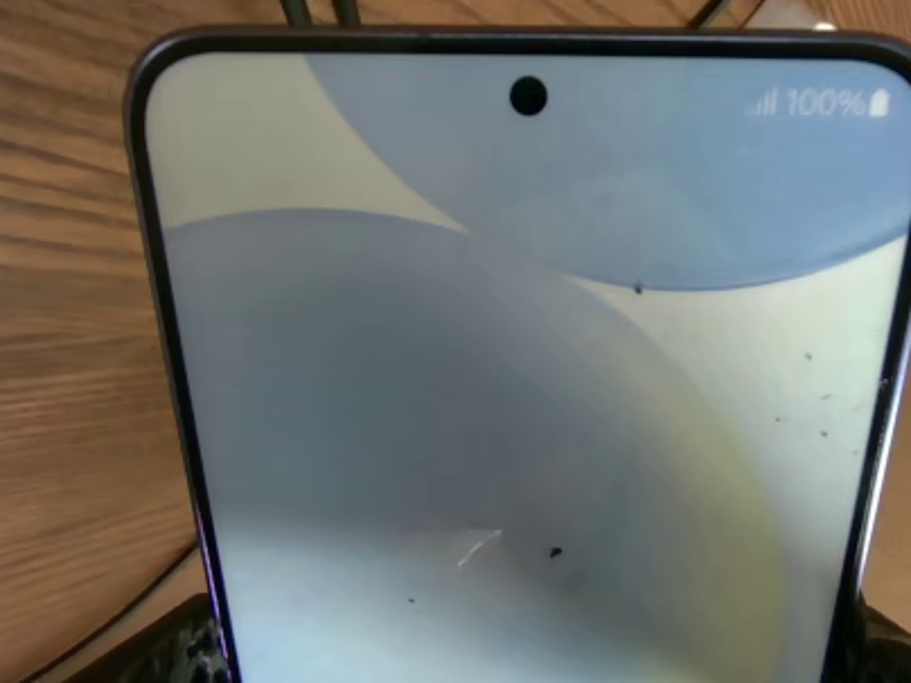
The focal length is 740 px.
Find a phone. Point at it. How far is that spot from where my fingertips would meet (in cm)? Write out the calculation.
Where the fingertips would meet: at (535, 636), depth ≈ 9.5 cm
Phone: at (537, 251), depth ≈ 6.8 cm
Forward = object depth - fingertip depth = 6.8 - 9.5 = -2.7 cm
Right of the fingertips ≈ 0.0 cm
Down from the fingertips ≈ -4.5 cm
Total distance = √(forward² + right² + down²) = √((-2.7)² + 0.0² + (-4.5)²) = 5.2 cm
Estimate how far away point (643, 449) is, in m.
0.07
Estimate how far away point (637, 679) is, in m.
0.09
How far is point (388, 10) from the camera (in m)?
0.18
